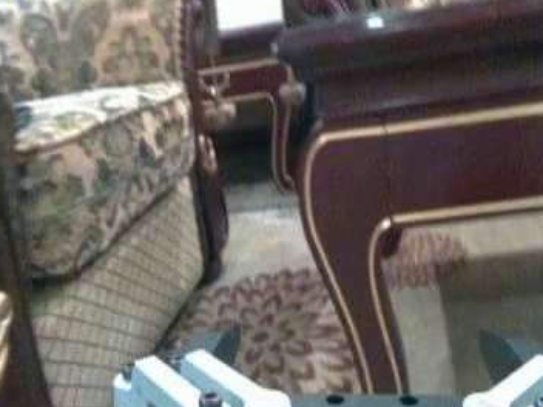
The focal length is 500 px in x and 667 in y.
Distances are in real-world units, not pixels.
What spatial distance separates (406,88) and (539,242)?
0.840 meters

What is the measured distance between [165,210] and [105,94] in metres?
0.241

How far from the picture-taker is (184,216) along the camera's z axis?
1.231 m

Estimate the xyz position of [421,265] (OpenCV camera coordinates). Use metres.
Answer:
(0.383, 0.118, 1.241)

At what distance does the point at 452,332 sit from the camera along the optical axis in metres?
0.986

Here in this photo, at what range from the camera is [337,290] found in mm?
659

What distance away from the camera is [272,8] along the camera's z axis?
253.7cm

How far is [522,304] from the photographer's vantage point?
101.5cm

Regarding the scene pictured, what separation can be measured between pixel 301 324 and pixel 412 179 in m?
0.573

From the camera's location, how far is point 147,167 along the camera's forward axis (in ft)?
3.107

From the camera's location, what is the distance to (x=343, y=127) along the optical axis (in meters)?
0.617

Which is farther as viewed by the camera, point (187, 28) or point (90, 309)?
point (187, 28)

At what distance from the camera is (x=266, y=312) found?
3.966ft

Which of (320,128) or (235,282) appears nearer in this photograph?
(320,128)

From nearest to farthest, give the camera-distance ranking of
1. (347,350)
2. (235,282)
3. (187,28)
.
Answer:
(347,350)
(187,28)
(235,282)

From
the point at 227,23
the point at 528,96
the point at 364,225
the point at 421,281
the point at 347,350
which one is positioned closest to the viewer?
the point at 528,96

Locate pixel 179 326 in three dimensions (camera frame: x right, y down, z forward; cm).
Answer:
(-21.3, 21.5, 122.9)

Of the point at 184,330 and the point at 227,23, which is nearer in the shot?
the point at 184,330

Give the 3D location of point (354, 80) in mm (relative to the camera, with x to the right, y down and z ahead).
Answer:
(101, -113, 596)

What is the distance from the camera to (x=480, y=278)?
1137 mm

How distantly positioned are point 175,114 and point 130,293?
284mm

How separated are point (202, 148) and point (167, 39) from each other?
0.228 metres

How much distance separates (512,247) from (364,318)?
0.752 metres
